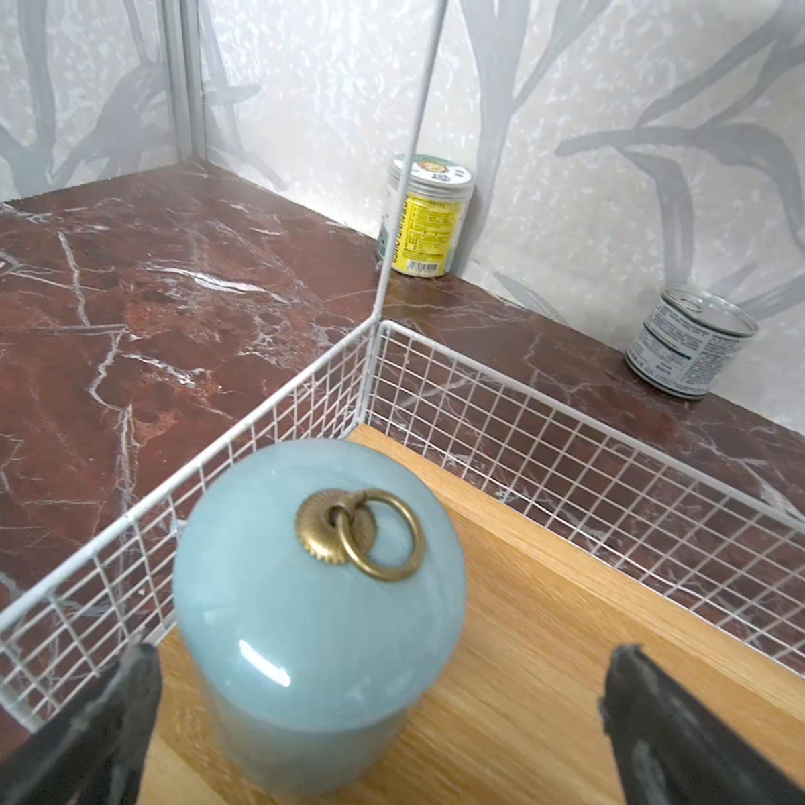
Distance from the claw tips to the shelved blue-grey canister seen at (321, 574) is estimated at 2.7cm.
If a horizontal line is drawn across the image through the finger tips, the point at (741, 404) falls above it.
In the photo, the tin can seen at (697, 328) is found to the right of the gripper.
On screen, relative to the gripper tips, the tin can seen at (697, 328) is higher.
